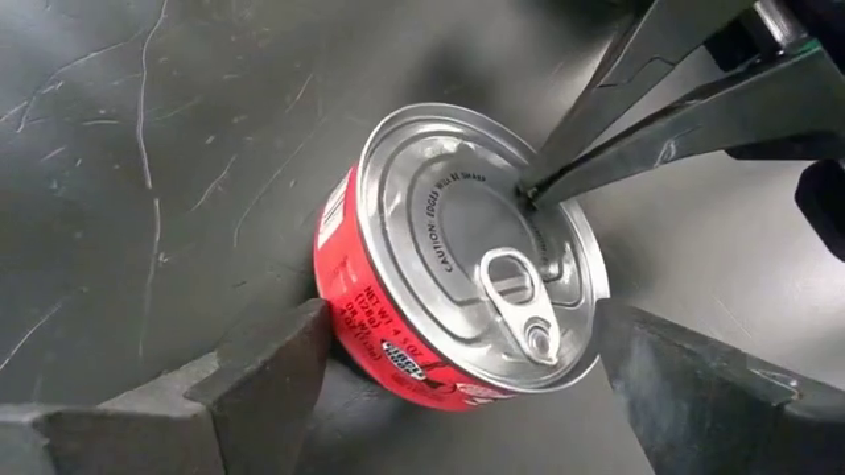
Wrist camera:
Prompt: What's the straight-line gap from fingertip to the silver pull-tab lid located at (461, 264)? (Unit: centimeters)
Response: Approximately 1.4 centimeters

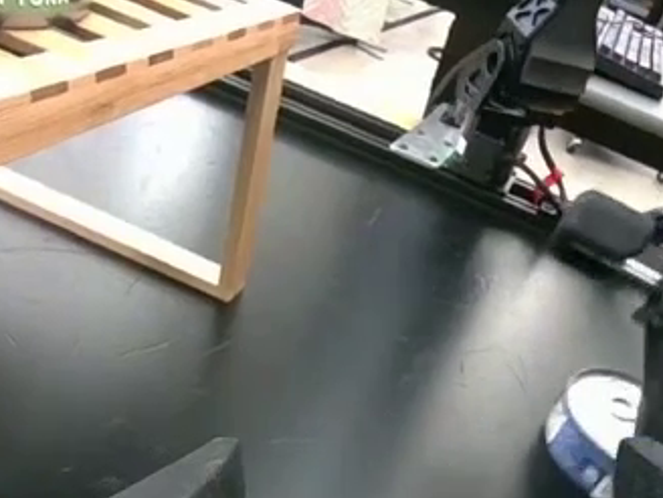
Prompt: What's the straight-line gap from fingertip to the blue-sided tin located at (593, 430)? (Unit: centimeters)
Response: Approximately 26.1 centimeters

